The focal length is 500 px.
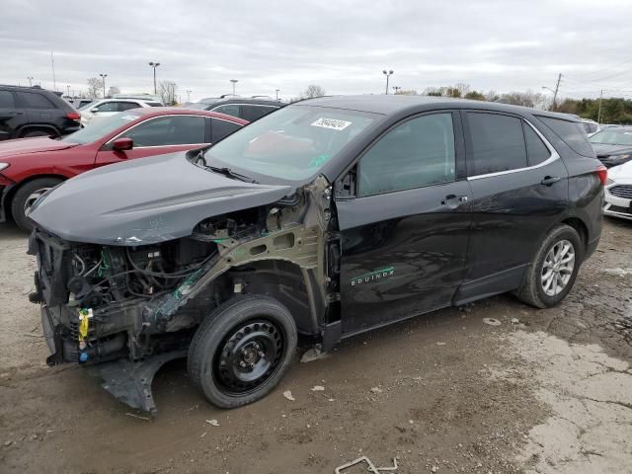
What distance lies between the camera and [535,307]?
14.9ft

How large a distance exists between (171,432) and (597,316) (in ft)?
12.4

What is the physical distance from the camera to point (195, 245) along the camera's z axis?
9.29 ft

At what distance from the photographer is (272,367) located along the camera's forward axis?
3051 millimetres

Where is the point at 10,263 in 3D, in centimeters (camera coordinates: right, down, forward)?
(-305, 26, 500)

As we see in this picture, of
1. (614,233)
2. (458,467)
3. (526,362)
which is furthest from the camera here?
(614,233)

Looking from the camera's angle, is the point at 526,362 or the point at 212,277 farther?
the point at 526,362

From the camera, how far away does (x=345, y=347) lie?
373 centimetres

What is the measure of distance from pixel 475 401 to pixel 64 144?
558 cm

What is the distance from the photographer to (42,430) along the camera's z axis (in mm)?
2719

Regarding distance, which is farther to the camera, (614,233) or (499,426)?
(614,233)

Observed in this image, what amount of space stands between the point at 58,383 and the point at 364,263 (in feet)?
6.75

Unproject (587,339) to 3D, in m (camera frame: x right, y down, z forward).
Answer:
(2.20, 0.83, 4.06)

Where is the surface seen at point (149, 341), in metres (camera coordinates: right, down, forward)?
(-0.93, 0.58, 2.80)

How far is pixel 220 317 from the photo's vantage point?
9.04 ft

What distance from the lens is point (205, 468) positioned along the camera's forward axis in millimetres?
2504

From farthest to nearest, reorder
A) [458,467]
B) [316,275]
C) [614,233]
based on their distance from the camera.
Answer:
1. [614,233]
2. [316,275]
3. [458,467]

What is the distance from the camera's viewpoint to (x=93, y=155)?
5957 millimetres

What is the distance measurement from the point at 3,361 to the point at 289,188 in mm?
2249

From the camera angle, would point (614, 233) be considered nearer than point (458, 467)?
No

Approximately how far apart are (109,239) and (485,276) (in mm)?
2788

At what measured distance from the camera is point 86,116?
15.0m

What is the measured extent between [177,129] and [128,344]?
4.45 meters
